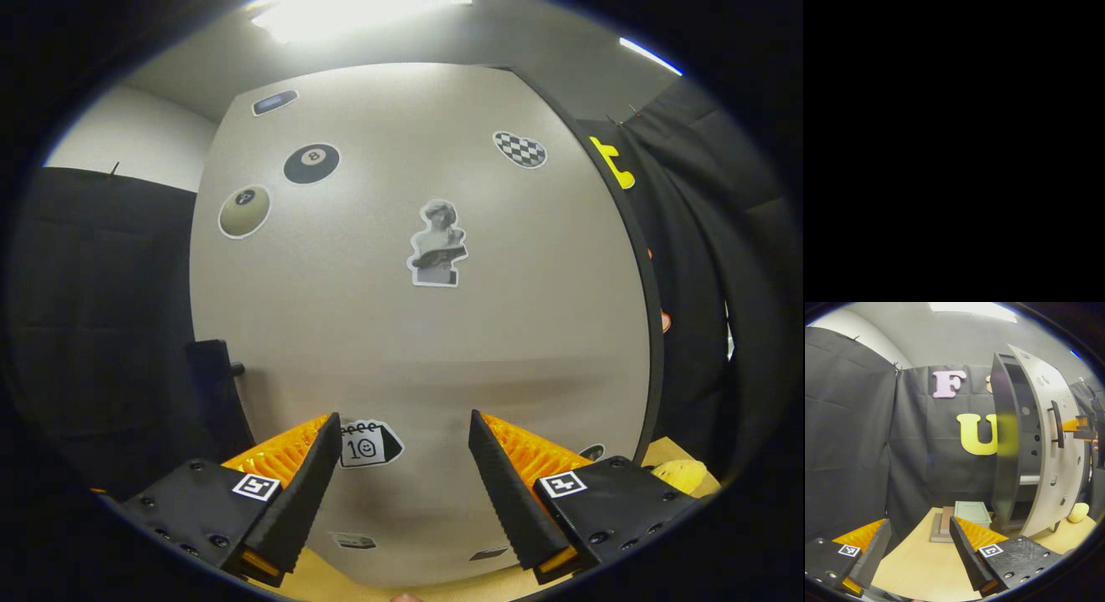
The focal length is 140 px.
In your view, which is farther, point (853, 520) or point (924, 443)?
point (924, 443)

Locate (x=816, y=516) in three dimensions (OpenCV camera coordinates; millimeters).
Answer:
(-620, 369, 288)

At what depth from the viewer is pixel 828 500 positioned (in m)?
0.39

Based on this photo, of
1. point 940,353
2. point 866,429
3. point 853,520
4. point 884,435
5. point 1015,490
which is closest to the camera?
point 1015,490

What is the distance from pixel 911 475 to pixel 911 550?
2.191 feet

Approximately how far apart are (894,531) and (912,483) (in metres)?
0.61

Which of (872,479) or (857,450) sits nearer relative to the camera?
(857,450)

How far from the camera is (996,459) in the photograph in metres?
0.91

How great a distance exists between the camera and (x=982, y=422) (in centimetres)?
96.4

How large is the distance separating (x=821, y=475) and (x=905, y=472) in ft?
2.08

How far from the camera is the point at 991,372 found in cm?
67.7

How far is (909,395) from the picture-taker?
1036 mm

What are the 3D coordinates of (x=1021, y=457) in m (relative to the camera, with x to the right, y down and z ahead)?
(0.252, 0.020, 0.452)

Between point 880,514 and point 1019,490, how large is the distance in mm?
975

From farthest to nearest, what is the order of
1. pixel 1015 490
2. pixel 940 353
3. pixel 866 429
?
pixel 940 353, pixel 866 429, pixel 1015 490

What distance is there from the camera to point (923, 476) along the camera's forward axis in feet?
3.15

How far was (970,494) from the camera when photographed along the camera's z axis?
905 mm

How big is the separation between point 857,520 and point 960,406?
3.875 ft

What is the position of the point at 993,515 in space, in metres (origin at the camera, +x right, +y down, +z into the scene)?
(0.259, 0.423, 0.704)

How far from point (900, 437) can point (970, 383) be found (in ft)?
2.66

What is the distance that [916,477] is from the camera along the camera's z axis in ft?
3.17

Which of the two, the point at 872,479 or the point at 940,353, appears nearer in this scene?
the point at 872,479

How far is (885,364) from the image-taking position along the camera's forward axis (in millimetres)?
870
